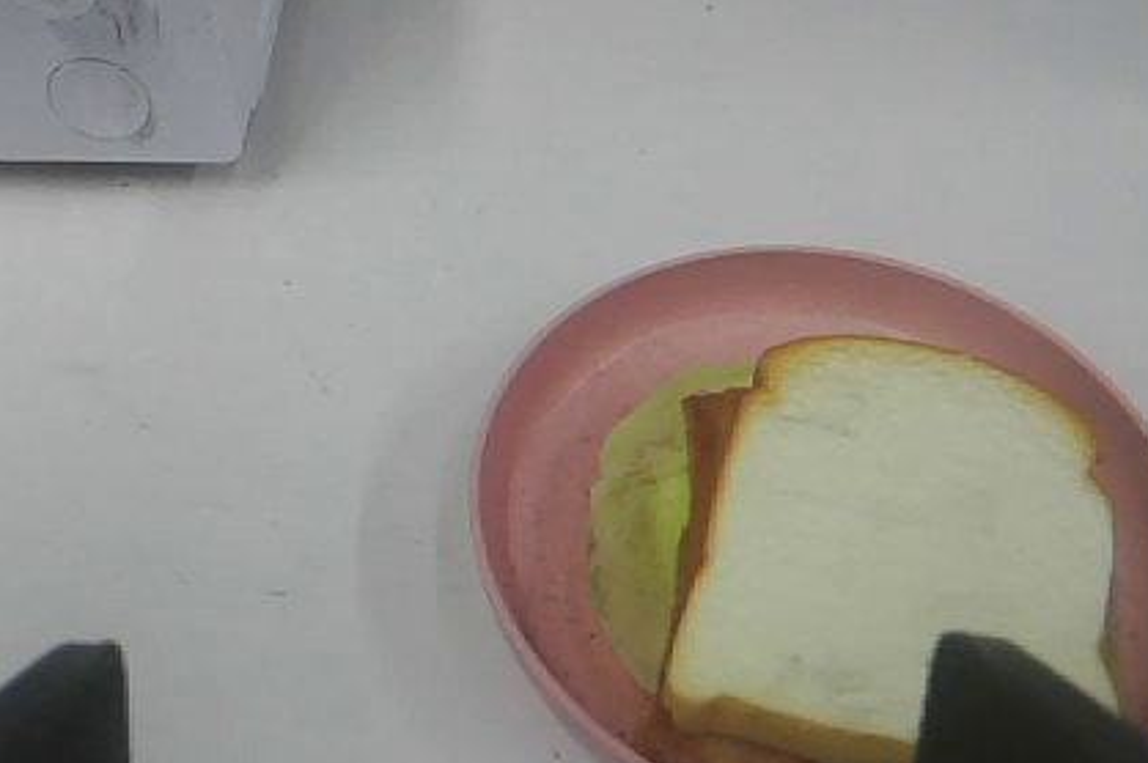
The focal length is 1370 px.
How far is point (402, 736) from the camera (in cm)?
38.1
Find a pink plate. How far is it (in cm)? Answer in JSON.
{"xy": [674, 317], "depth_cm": 46.3}
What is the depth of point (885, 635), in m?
0.344
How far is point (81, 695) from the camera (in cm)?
10.5
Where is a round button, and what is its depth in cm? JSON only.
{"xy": [100, 97], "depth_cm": 48.9}
